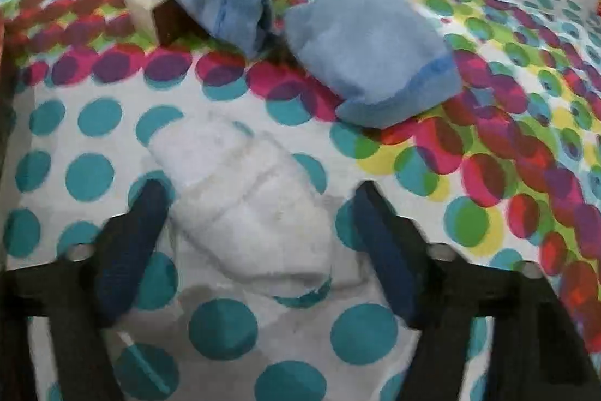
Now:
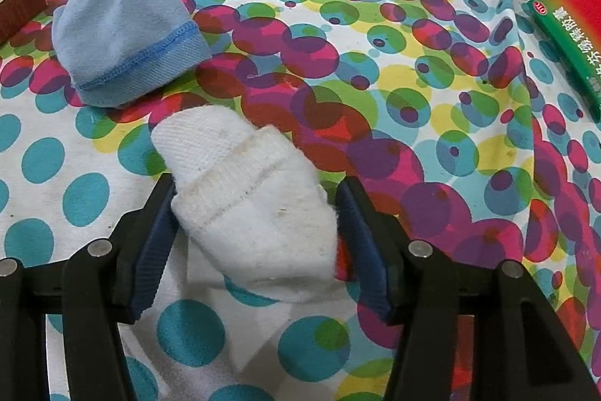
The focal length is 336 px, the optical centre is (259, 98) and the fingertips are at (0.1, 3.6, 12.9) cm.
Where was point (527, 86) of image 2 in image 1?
out of view
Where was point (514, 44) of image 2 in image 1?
out of view
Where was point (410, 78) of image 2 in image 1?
[569, 119]
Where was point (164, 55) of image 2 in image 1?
[429, 82]
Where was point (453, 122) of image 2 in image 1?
[595, 158]
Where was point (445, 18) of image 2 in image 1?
[579, 67]
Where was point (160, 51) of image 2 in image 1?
[426, 78]
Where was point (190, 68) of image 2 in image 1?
[446, 97]
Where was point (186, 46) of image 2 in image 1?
[447, 76]
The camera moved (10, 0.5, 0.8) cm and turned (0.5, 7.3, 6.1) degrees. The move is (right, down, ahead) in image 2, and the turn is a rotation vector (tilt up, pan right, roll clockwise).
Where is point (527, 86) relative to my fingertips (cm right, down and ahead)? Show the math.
In image 1: out of view, so can't triangulate
Depth ≈ 13.5 cm
Right of the camera ≈ 14.1 cm
Down from the camera ≈ -0.6 cm
From the fingertips = (right, down, depth) − fingertips = (14.1, -0.6, 13.5) − (0.1, 3.6, 12.9) = (14.0, -4.2, 0.6) cm
Is that point where the fingertips would close? no
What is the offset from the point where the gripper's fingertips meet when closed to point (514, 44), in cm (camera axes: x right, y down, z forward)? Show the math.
In image 1: out of view, so can't triangulate
Depth ≈ 15.6 cm
Right of the camera ≈ 15.2 cm
Down from the camera ≈ -3.2 cm
From the fingertips = (right, down, depth) − fingertips = (15.2, -3.2, 15.6) − (0.1, 3.6, 12.9) = (15.1, -6.8, 2.7) cm
Is that point where the fingertips would close? no
